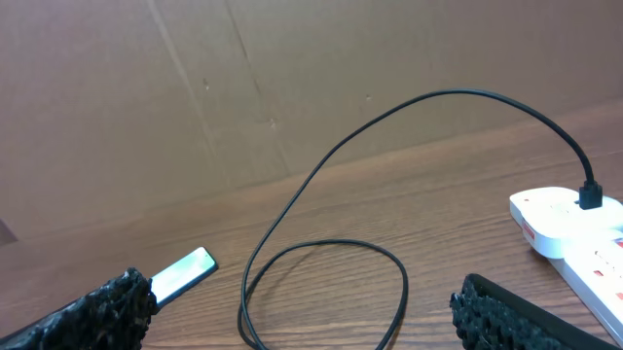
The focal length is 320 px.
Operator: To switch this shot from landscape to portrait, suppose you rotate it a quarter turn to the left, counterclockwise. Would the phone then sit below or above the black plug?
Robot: Below
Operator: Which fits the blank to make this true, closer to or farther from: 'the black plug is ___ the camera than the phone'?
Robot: Closer to
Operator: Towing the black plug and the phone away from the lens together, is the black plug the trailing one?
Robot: Yes
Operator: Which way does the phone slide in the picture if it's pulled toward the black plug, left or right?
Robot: Right
